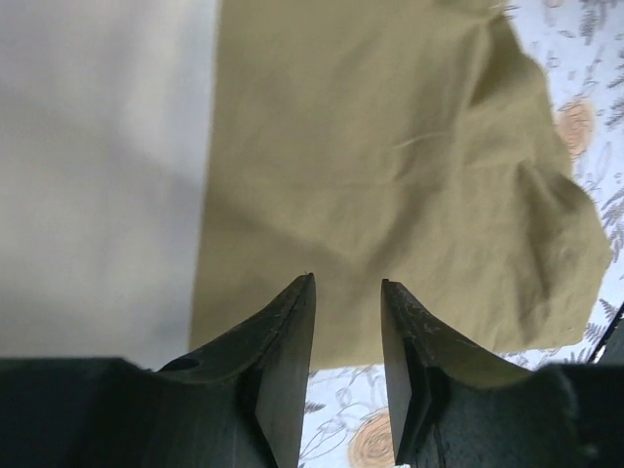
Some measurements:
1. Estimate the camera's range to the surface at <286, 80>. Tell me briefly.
The camera is 15.6 centimetres from the surface at <286, 80>.
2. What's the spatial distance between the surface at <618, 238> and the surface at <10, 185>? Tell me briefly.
approx 29.3 centimetres
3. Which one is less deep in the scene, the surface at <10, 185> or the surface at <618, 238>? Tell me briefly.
The surface at <10, 185> is nearer the lens.
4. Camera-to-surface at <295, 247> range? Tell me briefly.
About 17.0 centimetres.
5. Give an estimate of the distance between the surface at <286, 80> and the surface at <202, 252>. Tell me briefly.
They're about 7.1 centimetres apart.
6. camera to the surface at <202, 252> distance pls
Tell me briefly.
It's 16.0 centimetres away.
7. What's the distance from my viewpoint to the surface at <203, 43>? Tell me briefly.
The surface at <203, 43> sits about 14.6 centimetres away.
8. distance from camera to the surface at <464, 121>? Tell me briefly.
18.2 centimetres from the camera.
